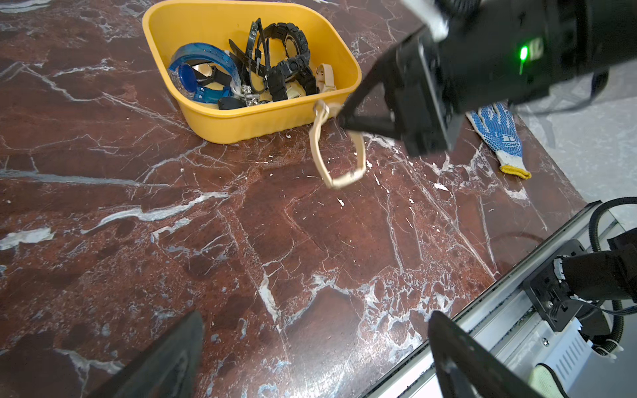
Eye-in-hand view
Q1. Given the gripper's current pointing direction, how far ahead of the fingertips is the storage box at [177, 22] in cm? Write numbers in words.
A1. twenty-seven centimetres

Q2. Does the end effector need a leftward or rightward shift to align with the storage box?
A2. left

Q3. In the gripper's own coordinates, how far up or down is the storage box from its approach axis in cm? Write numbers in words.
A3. fourteen centimetres up

